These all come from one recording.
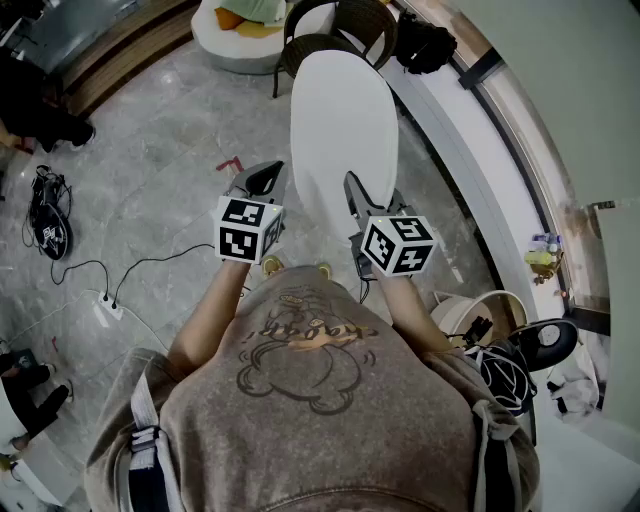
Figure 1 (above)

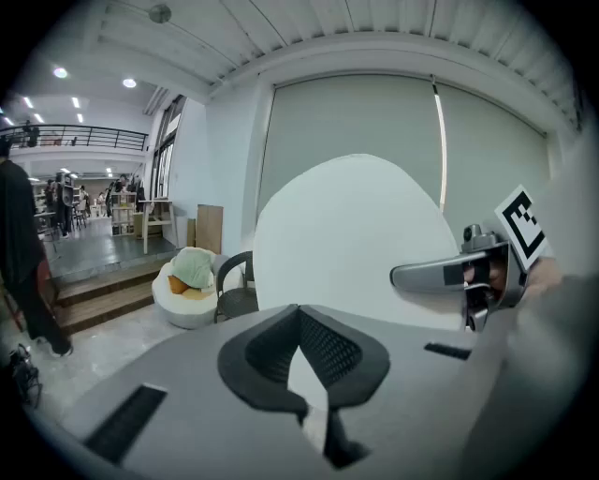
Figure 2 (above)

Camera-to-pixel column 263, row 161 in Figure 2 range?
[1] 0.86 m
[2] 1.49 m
[2]
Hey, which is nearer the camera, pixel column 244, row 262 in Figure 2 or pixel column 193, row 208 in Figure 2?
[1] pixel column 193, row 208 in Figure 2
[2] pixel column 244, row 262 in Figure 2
[2]
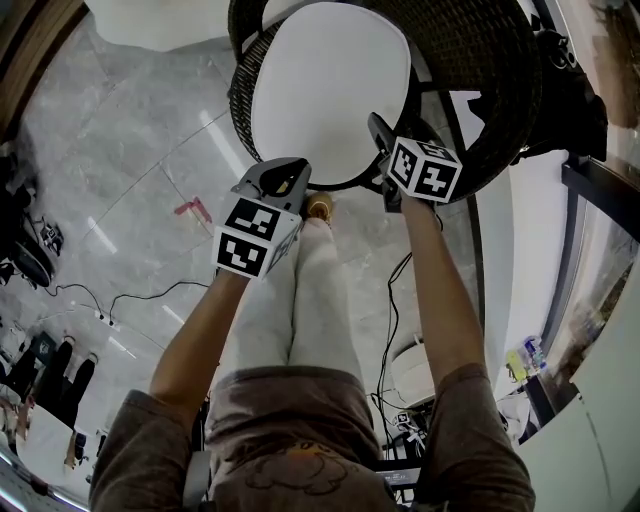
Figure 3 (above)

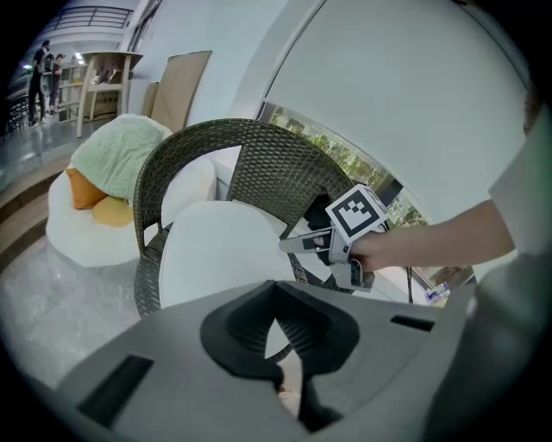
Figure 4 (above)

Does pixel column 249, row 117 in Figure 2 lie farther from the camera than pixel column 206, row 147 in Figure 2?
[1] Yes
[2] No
[2]
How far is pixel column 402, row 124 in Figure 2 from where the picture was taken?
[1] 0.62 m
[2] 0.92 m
[2]
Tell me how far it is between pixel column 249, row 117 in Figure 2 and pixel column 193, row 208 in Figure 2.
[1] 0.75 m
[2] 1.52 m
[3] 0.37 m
[2]
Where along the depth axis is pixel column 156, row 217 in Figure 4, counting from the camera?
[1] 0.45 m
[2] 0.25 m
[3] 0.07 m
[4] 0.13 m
[2]
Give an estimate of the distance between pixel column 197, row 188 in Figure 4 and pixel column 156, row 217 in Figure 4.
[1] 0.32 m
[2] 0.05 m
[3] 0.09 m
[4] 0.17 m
[1]
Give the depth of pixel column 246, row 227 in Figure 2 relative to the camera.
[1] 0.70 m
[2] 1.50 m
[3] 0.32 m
[2]
